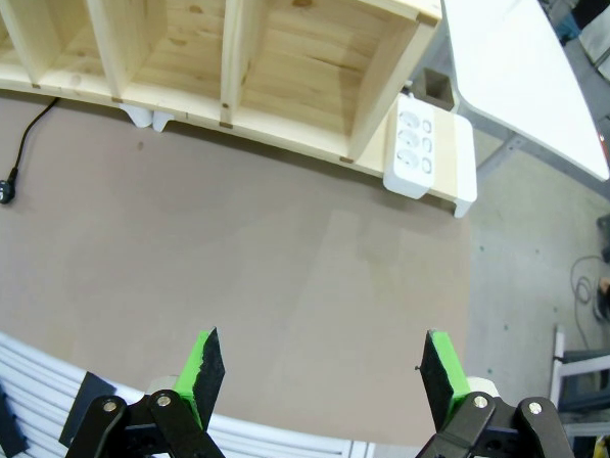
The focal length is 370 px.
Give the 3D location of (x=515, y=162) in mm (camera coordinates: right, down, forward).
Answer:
(1342, -433, 2082)

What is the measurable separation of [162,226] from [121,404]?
0.47 m

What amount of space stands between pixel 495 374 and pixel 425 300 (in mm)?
1295

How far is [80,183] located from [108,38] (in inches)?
9.26

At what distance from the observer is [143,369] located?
43.8cm

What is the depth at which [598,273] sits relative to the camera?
1.92 m

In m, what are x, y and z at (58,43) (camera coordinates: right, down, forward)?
(-0.447, -0.339, 0.508)

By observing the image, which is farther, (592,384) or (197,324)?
(592,384)

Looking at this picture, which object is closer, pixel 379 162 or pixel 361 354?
pixel 361 354

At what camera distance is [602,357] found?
1.26 m

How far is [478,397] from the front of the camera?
86mm

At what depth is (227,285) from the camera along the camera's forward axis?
1.666ft

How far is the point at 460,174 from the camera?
0.61m

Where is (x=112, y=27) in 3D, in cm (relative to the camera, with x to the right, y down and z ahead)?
(-25.9, -27.3, 40.2)

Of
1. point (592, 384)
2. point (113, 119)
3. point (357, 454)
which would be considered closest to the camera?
point (357, 454)

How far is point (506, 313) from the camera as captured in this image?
1631mm

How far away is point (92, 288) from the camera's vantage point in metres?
0.46

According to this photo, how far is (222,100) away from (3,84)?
467 mm

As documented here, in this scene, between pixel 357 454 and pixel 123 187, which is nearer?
pixel 357 454

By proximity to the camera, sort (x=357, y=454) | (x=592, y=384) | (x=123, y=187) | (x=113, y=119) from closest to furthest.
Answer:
(x=357, y=454) < (x=123, y=187) < (x=113, y=119) < (x=592, y=384)

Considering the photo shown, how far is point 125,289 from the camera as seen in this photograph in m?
0.47

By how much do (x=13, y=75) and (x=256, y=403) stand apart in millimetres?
705

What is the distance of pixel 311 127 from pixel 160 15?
13.08 inches
